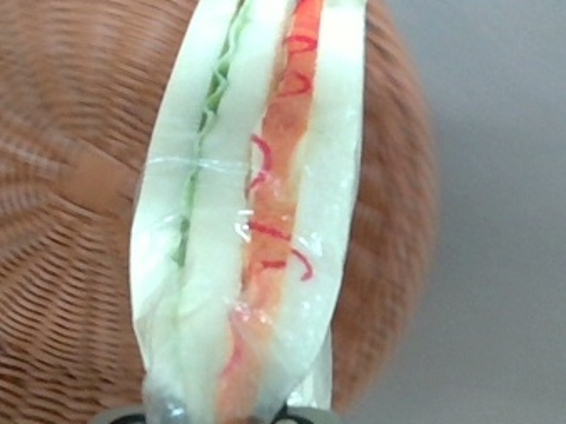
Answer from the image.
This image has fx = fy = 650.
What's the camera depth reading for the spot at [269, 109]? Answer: 15.5 centimetres
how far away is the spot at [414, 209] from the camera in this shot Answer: 26.0 centimetres
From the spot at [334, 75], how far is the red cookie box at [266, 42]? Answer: Red cookie box not visible
